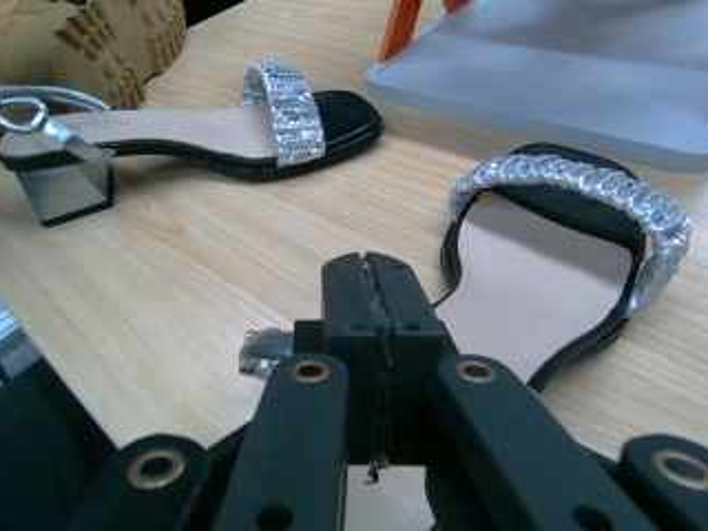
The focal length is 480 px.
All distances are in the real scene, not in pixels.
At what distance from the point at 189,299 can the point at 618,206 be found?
199 mm

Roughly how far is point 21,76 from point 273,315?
27.6 centimetres

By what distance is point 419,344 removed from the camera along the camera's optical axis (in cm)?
7.5

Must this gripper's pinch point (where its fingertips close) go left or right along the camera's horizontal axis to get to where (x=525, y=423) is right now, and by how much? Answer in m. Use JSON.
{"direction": "right", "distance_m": 0.019}

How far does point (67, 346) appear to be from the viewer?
0.758ft

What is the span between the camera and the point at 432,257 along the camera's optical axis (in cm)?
24.8

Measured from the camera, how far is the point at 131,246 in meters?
0.279

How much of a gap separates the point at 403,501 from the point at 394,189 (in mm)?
178

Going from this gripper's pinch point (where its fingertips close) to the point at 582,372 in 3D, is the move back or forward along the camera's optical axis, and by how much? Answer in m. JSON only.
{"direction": "forward", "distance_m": 0.084}

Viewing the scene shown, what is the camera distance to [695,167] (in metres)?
0.269

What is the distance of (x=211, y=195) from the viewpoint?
12.04 inches

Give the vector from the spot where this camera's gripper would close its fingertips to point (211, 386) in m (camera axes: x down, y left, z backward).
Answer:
(0.047, 0.064, -0.095)

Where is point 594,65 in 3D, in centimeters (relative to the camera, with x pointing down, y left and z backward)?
(-14.2, -16.9, -35.0)

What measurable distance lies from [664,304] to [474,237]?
0.084 m

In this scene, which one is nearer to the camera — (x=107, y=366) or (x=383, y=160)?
(x=107, y=366)

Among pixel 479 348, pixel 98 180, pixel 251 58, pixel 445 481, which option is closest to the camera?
pixel 445 481

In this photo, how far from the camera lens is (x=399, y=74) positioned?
37.3cm

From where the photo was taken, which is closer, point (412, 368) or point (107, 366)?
point (412, 368)

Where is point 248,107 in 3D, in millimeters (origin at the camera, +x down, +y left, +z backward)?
(-116, 77, -348)

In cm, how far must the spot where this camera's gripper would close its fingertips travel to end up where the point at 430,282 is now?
12.9

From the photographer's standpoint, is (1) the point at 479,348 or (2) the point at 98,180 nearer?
(1) the point at 479,348

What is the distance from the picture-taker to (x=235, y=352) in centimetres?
21.9

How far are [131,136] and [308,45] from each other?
0.761 ft

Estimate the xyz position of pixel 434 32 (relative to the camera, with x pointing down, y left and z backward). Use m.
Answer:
(-0.202, -0.069, -0.420)

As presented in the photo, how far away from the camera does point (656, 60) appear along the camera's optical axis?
0.343m

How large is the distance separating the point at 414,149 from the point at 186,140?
148 mm

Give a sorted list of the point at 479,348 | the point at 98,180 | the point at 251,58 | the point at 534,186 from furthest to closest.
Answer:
1. the point at 251,58
2. the point at 98,180
3. the point at 534,186
4. the point at 479,348
